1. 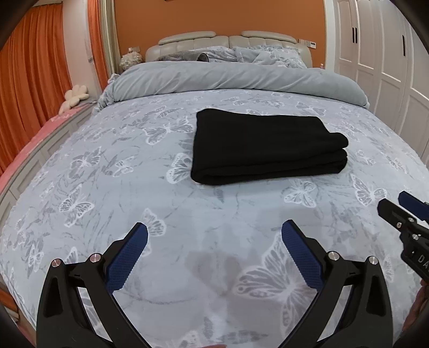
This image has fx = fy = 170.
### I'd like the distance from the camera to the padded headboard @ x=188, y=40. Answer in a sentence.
It's roughly 131 cm from the lens.

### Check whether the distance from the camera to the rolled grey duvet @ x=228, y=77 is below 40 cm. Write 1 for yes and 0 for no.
0

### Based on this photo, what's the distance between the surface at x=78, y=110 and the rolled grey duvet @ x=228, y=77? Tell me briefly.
Somewhere around 160 cm.

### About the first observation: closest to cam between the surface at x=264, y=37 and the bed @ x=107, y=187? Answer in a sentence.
The bed @ x=107, y=187 is nearer.

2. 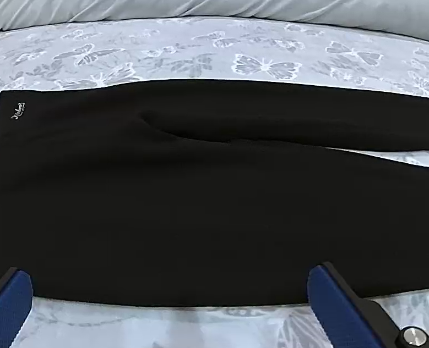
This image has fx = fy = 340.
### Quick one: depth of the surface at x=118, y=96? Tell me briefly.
43 cm from the camera.

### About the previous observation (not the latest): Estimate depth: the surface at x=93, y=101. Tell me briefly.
Close to 142 cm.

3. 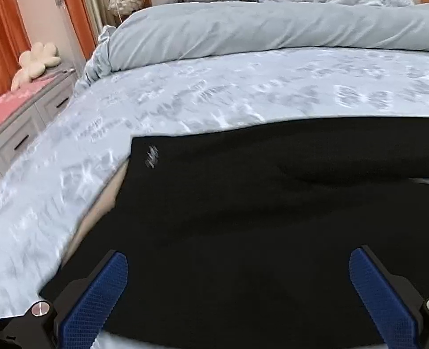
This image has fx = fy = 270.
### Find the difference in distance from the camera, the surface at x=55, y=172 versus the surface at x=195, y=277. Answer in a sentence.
It's 25 cm farther away.

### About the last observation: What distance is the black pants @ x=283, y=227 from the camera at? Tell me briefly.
Approximately 27 cm.

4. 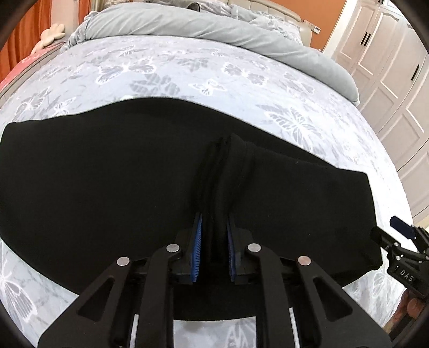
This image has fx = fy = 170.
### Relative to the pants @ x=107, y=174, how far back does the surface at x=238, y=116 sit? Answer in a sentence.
It's 11 cm farther away.

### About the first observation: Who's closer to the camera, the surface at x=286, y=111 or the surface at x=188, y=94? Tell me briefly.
The surface at x=286, y=111, I think.

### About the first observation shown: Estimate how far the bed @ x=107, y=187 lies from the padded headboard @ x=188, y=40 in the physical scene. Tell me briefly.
Somewhere around 177 cm.

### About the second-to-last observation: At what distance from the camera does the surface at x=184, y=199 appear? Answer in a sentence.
I'd estimate 33 cm.

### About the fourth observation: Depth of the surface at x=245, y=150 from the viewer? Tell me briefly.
17 cm, roughly.

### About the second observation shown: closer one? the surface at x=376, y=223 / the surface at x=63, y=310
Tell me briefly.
Closer: the surface at x=63, y=310

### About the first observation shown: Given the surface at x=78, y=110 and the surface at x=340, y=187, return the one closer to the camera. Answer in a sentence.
The surface at x=340, y=187 is closer to the camera.

